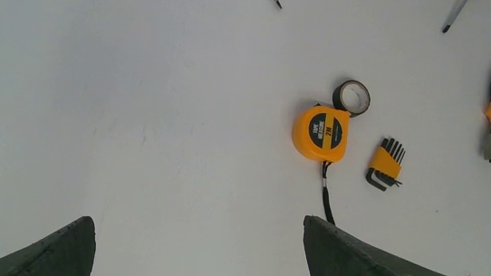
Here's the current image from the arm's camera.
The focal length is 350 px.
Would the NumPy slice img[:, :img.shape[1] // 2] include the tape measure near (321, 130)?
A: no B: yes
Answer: A
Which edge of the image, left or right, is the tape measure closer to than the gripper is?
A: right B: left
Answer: A
